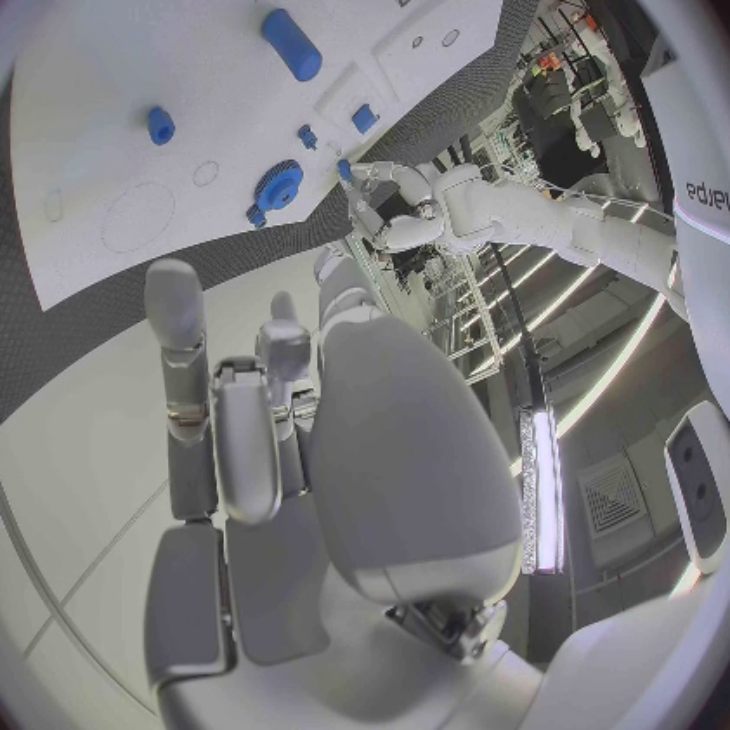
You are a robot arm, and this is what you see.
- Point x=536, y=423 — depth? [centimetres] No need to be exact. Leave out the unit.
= 57
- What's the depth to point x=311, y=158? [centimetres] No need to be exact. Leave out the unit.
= 24
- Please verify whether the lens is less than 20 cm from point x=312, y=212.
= No
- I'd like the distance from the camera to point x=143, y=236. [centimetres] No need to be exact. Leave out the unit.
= 13
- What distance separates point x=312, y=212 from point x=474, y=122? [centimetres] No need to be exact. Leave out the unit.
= 46
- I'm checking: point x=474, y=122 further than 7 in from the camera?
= Yes
